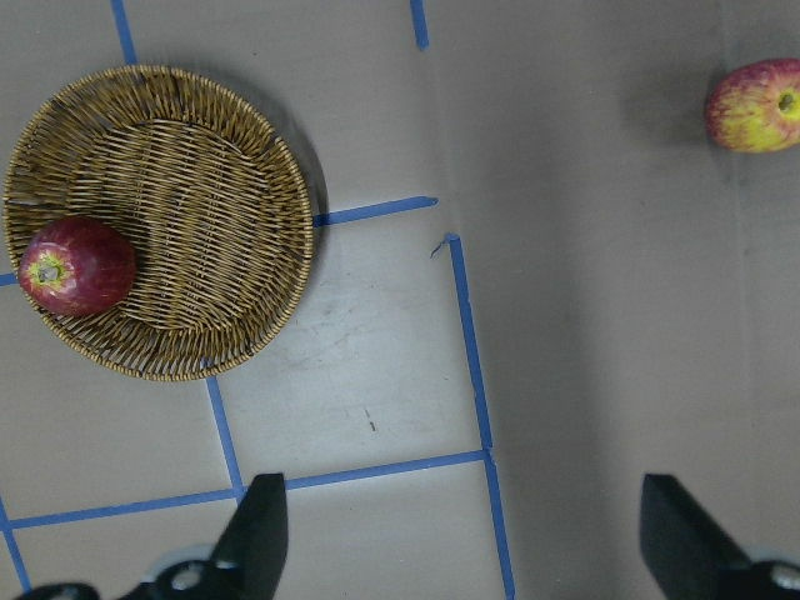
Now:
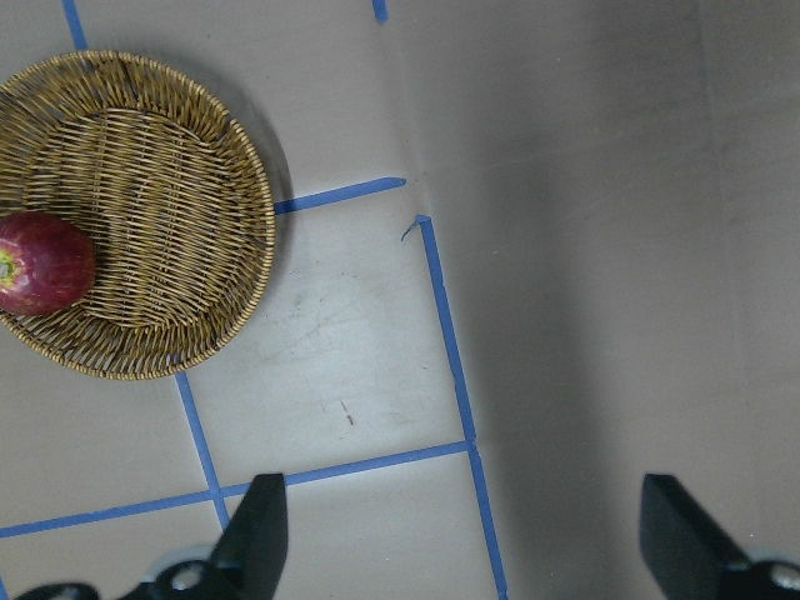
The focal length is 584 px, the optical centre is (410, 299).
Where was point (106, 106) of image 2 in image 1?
[153, 117]
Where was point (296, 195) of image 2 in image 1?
[332, 210]
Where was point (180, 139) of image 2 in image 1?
[223, 151]
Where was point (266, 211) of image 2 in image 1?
[305, 226]
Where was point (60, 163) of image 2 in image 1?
[105, 169]
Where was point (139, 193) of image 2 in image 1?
[180, 201]
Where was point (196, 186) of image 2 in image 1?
[236, 197]
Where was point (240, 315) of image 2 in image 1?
[275, 323]
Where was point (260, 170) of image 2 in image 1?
[302, 186]
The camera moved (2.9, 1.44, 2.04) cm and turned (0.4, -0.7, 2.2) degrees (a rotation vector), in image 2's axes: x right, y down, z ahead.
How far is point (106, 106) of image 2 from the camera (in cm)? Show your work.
Match in image 1: (153, 117)
Lens distortion: small
Without the rotation = (153, 117) rotated by (-0.4, 0.7, -2.2) degrees = (155, 132)
Shift in x = 155 - 106 = 49 px
Pixels from centre = 155 - 410 = -255 px
Depth = (focal length * move right - pixels from centre * move ahead) / shift = (584 * 2.9 - (-255) * 2.04) / 49 = (1693.6 - (-520.2)) / 49 = 2213.8 / 49 = 45.2 cm
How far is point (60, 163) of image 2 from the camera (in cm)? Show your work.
Match in image 1: (105, 169)
Lens distortion: small
Without the rotation = (105, 169) rotated by (-0.4, 0.7, -2.2) degrees = (110, 186)
Shift in x = 110 - 60 = 50 px
Pixels from centre = 110 - 410 = -300 px
Depth = (focal length * move right - pixels from centre * move ahead) / shift = (584 * 2.9 - (-300) * 2.04) / 50 = (1693.6 - (-612)) / 50 = 2305.6 / 50 = 46.1 cm
